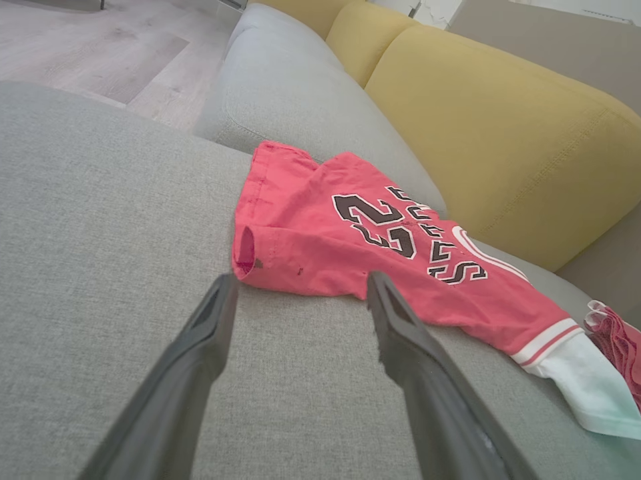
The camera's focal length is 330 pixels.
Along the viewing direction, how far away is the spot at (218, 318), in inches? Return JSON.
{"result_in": 3.3}
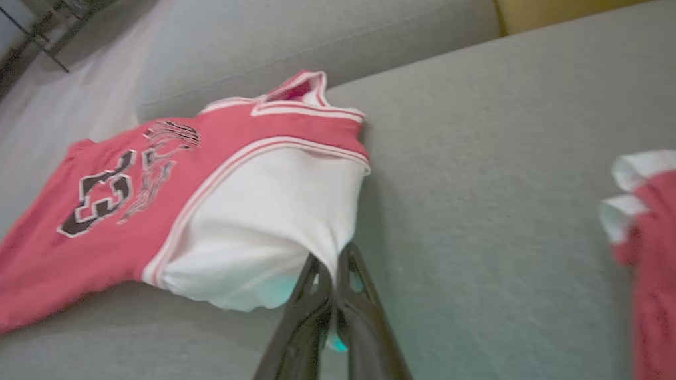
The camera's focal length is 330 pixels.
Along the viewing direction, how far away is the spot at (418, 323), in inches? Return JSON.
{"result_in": 7.1}
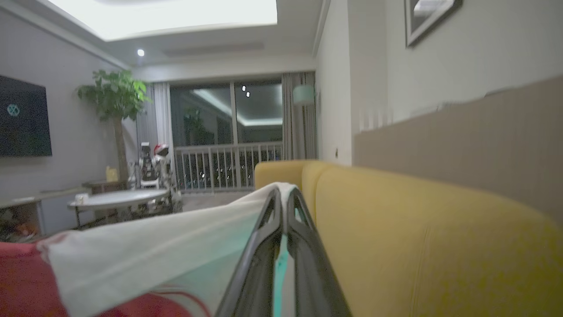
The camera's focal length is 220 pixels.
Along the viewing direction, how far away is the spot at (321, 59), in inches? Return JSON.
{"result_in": 99.3}
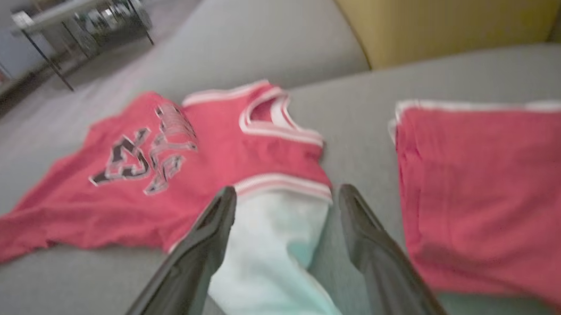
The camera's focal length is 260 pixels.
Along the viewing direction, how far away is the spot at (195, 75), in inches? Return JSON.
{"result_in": 22.9}
